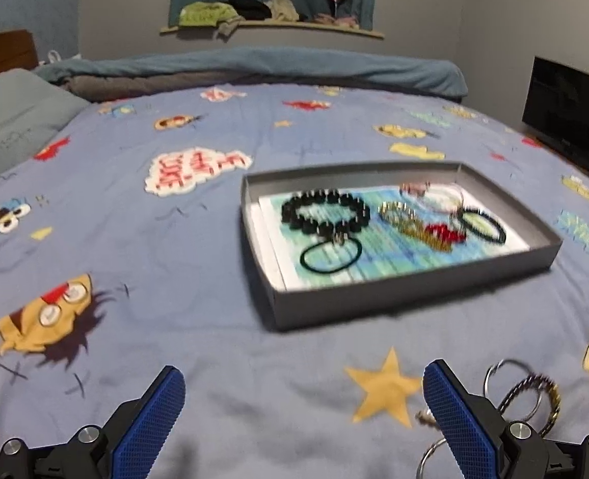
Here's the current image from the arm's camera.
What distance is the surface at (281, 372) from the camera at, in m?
0.168 metres from the camera.
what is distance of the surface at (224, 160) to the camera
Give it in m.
About 0.438 metres from the camera.
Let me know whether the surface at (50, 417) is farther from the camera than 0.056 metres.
Yes
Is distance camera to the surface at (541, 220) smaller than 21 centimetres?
No
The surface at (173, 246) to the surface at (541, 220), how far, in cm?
Somewhere around 37.7 centimetres.
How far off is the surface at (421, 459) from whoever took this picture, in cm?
Approximately 12.9 centimetres.
